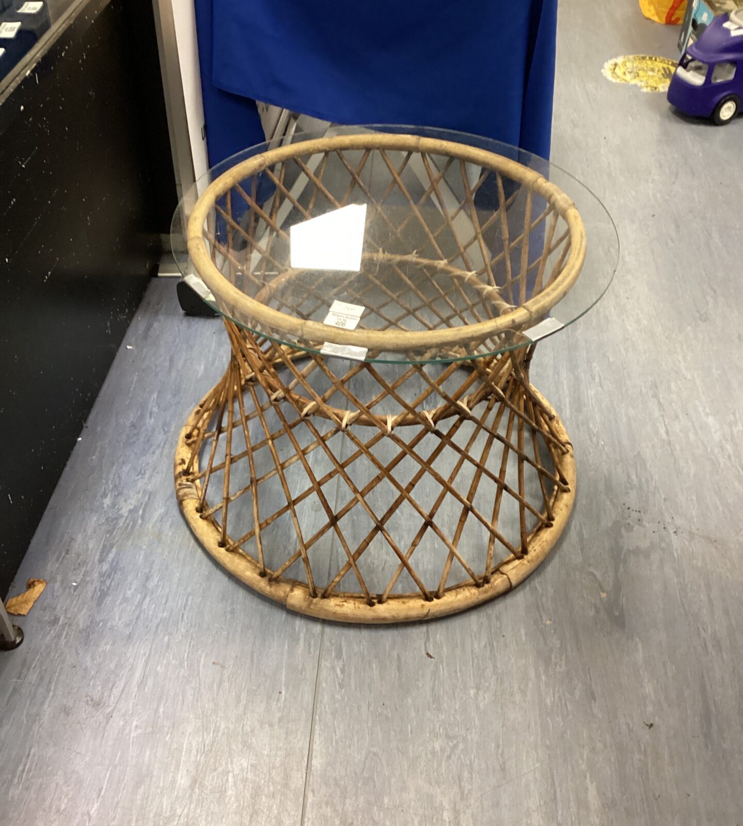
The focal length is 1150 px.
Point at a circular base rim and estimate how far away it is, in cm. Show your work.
Location: (392, 605)
Edges: (204, 549), (544, 558)
Span in the image = sqrt((544 - 204)**2 + (558 - 549)**2) = 340 px
True span ~ 44.8 cm
Depth = focal length * true span / span in the image = 1150 * 44.8 / 340 = 151.5 cm
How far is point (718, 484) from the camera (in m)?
1.697
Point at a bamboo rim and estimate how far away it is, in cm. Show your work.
Location: (388, 334)
Edges: (190, 249), (583, 249)
Span in the image = 583 - 190 = 393 px
True span ~ 45.9 cm
Depth = focal length * true span / span in the image = 1150 * 45.9 / 393 = 134.3 cm
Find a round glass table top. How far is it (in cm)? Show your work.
Location: (396, 245)
Edges: (172, 235), (617, 252)
Span in the image = sqrt((617 - 172)**2 + (252 - 235)**2) = 445 px
True span ~ 59.6 cm
Depth = focal length * true span / span in the image = 1150 * 59.6 / 445 = 154.0 cm
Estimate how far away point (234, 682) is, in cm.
145.4
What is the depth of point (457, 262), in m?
1.660
